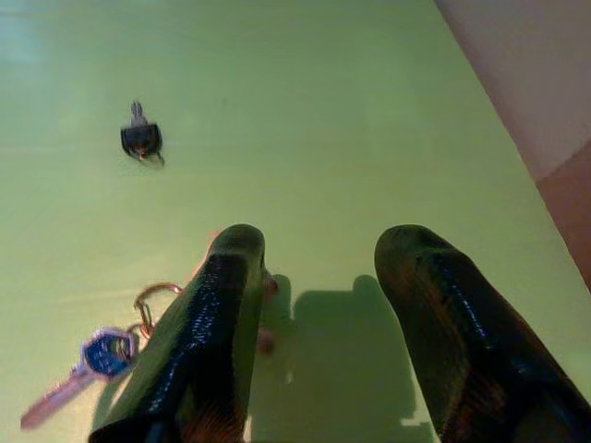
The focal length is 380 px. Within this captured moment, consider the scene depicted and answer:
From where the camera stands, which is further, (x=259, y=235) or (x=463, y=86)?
(x=463, y=86)

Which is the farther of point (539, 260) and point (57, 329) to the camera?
point (539, 260)

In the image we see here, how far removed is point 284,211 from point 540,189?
15.2 centimetres

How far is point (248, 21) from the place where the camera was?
267mm

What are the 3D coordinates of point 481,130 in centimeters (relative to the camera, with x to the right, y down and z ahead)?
(12.2, -5.8, 24.5)

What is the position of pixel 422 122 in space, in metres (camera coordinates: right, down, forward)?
(0.081, -0.062, 0.238)

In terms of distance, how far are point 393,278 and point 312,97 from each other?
172 millimetres

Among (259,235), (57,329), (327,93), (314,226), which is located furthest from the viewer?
(327,93)

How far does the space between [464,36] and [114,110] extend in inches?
9.23

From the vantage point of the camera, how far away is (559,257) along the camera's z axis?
0.201 m

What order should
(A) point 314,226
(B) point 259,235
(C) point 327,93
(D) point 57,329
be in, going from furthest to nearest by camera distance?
(C) point 327,93, (A) point 314,226, (D) point 57,329, (B) point 259,235

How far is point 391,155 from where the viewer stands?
219mm

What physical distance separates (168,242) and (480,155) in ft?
0.627

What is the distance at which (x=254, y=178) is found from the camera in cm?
19.6

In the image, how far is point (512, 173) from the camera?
0.751 feet

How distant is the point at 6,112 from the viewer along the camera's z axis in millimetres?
196

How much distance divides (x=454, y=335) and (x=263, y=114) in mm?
184

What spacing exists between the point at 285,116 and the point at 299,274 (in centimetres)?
10.1

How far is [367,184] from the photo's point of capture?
205 millimetres

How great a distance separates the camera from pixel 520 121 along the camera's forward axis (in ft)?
0.728

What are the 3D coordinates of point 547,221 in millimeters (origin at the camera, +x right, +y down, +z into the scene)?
(144, 2, 214)

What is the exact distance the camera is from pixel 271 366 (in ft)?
0.484

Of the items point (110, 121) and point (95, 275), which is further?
point (110, 121)
